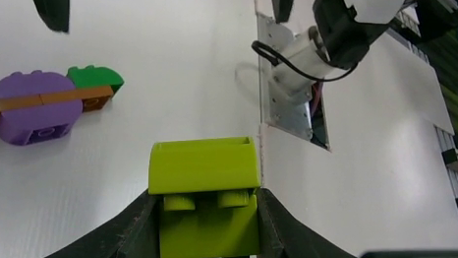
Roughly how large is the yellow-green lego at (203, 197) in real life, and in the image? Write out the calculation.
Real size ≈ 3.7 cm
Edges: (200, 140), (208, 257)
Size in pixels = sqrt((208 - 200)^2 + (257 - 140)^2) = 117 px
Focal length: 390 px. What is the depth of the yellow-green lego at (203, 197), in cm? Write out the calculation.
Distance = focal length * real size / size in pixels = 390 * 3.7 / 117 = 12.3 cm
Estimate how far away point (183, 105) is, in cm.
43.3
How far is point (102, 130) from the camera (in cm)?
36.0
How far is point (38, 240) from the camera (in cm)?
29.1
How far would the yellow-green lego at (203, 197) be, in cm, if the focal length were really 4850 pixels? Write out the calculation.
Distance = focal length * real size / size in pixels = 4850 * 3.7 / 117 = 153.4 cm
